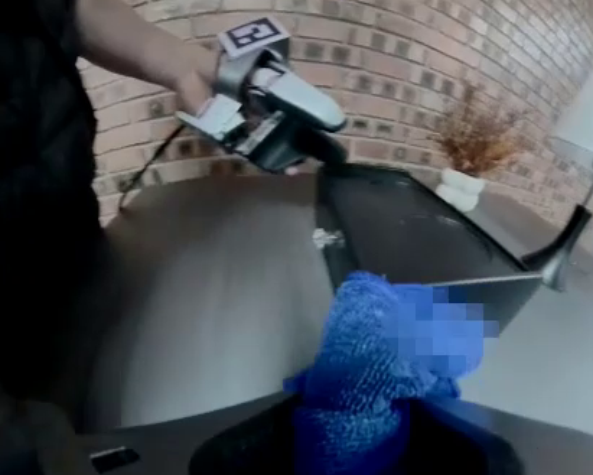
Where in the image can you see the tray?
(424, 228)

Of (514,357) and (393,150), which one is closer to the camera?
(514,357)

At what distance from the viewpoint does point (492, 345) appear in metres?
0.131

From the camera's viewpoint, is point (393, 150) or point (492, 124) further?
point (393, 150)

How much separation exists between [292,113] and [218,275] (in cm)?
17.8

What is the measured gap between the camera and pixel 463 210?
395 millimetres

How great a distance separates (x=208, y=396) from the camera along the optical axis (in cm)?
12.7

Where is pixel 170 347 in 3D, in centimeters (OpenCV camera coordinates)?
(-10.8, 8.4, 16.1)

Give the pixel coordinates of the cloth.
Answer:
(381,338)

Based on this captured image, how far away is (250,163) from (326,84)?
29.4cm

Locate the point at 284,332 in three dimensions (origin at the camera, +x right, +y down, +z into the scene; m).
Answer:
(-0.012, 0.077, 0.169)

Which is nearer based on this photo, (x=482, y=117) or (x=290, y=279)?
(x=290, y=279)

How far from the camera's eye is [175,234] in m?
0.315

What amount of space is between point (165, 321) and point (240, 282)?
0.264 feet

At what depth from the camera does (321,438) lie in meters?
0.058

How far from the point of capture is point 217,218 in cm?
35.1

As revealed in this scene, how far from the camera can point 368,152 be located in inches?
25.11

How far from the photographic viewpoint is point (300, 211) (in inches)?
14.45

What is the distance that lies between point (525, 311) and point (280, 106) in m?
0.359
